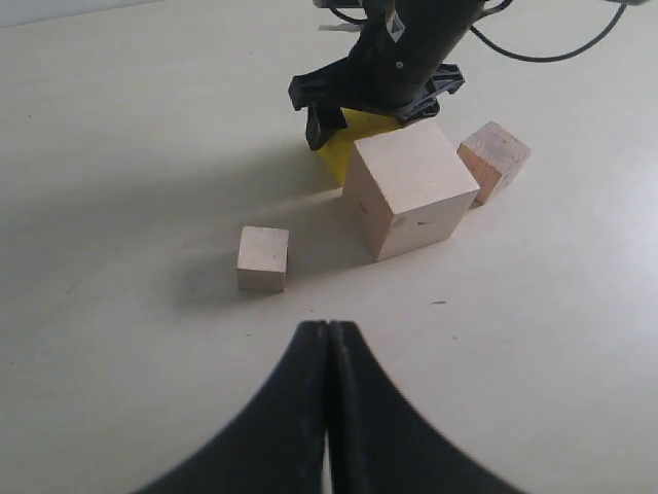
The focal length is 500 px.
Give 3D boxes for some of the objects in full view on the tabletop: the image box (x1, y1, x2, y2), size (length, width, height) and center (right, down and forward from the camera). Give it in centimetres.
- small wooden block: [237, 226, 289, 292]; [4.3, 3.8, 4.0]; [-5.4, 1.4, 42.2] cm
- large wooden block: [343, 120, 479, 260]; [8.2, 8.2, 8.0]; [6.5, -4.4, 44.5] cm

